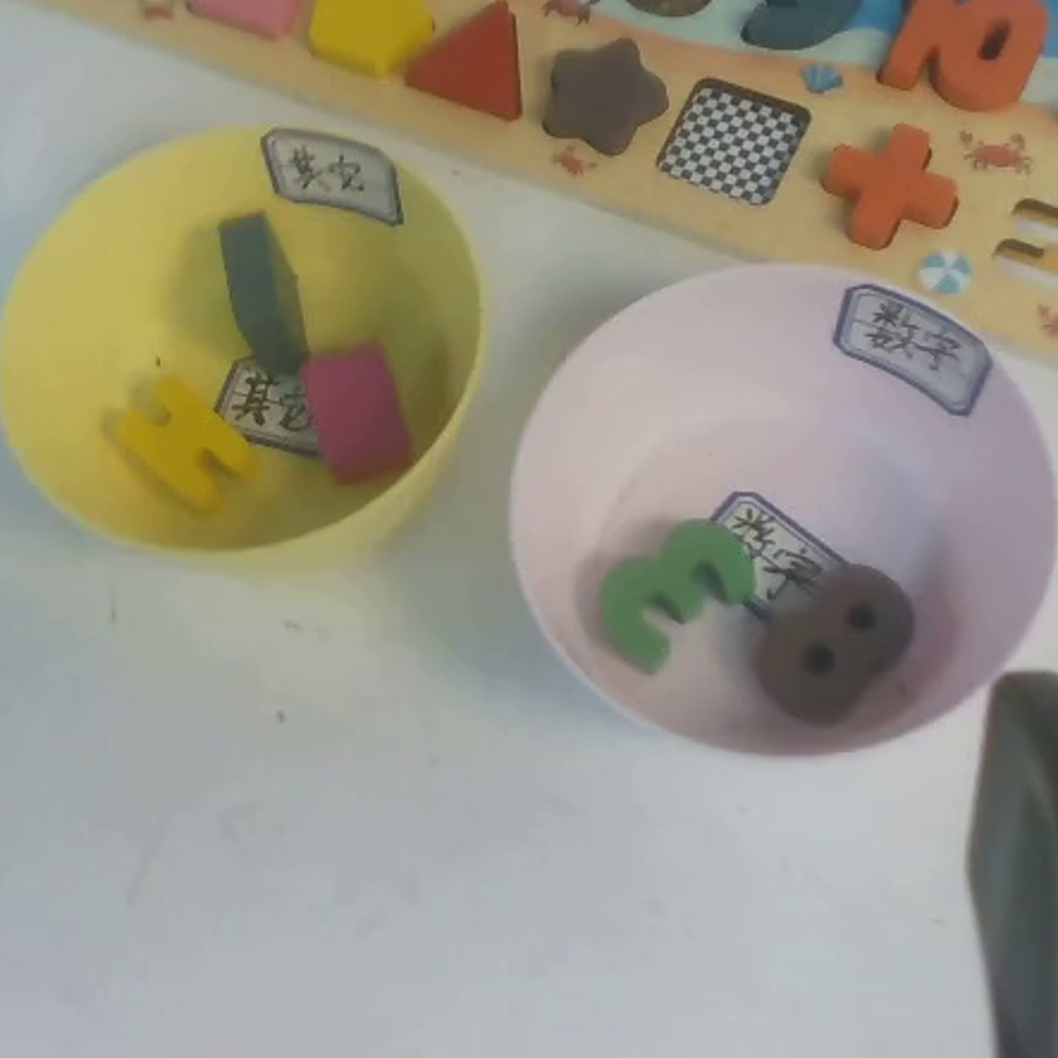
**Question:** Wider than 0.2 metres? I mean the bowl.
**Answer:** No

